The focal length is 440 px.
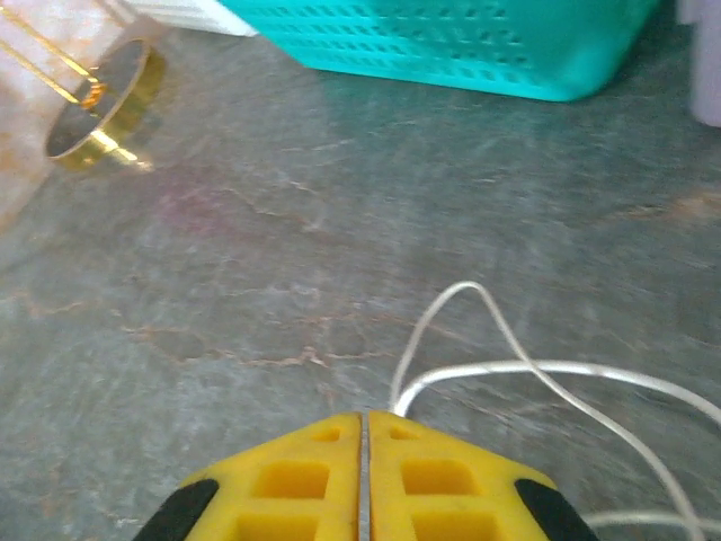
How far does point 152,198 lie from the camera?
1.067 feet

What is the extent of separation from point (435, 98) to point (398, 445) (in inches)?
7.41

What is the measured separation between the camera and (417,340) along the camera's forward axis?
0.17 metres

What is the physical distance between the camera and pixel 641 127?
0.522ft

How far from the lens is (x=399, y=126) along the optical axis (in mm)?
224

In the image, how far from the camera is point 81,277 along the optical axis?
1.079ft

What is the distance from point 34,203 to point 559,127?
508mm

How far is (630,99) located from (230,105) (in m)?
0.26

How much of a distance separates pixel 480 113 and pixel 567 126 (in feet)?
0.13

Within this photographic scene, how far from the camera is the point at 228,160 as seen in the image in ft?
0.97

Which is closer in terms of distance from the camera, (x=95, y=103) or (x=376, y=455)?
(x=376, y=455)

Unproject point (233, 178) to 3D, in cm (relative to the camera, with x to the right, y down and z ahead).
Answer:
(-8.4, -5.7, 28.2)

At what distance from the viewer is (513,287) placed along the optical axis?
15.8cm

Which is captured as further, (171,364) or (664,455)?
(171,364)

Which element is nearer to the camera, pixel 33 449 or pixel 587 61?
pixel 587 61

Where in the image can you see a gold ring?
(107, 100)

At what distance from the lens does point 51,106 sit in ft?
1.70

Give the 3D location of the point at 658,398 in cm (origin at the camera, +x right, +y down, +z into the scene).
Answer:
(8.2, 3.7, 12.3)

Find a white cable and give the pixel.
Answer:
(530, 366)
